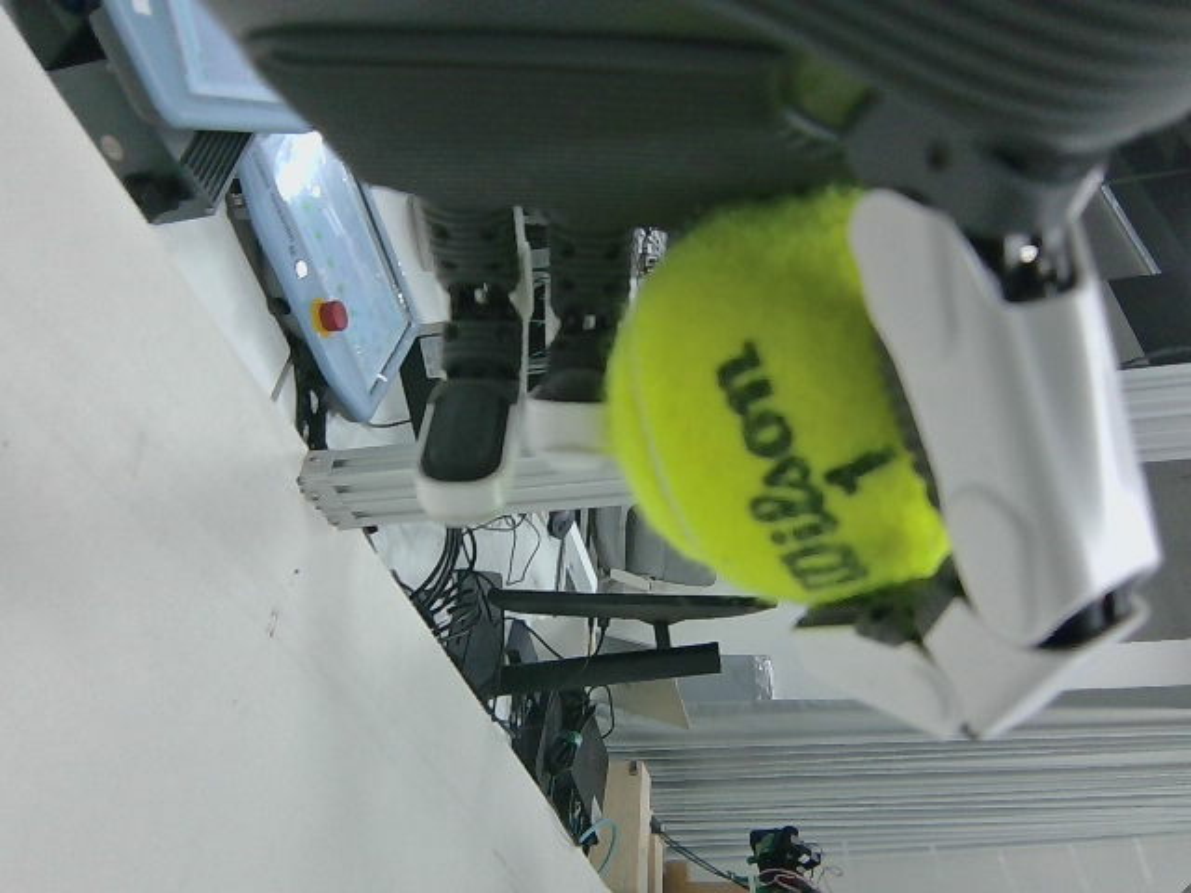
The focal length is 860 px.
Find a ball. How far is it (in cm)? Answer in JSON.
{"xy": [754, 436], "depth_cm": 10.1}
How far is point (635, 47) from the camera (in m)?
0.08
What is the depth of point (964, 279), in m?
0.07
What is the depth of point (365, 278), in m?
0.89
